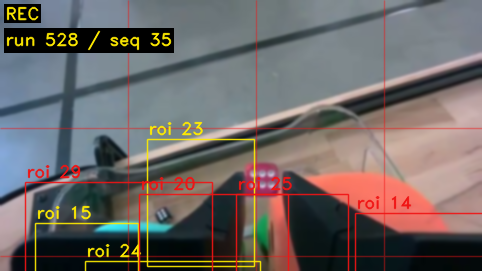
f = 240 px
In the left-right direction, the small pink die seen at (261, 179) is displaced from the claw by 2 millimetres to the left.
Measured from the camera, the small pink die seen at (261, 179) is 104 millimetres away.
